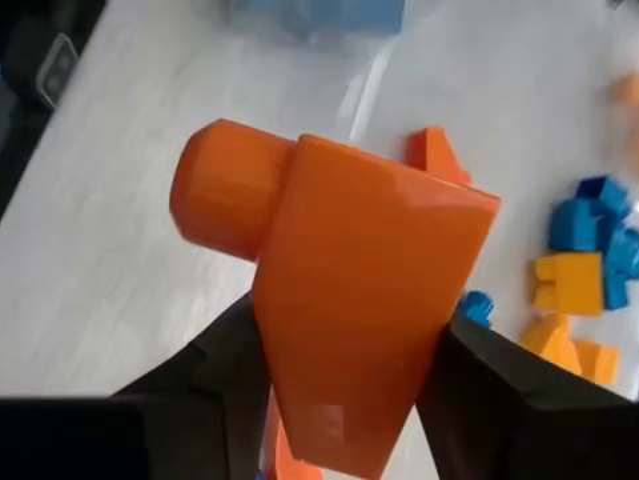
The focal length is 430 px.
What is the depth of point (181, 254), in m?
0.354
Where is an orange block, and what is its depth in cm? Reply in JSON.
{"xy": [366, 231], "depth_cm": 7.9}
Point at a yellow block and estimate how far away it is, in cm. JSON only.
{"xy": [567, 271], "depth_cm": 44.6}
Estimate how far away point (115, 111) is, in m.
0.341
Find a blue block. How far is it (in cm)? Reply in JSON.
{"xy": [573, 228], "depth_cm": 46.1}
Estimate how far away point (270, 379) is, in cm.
9.0
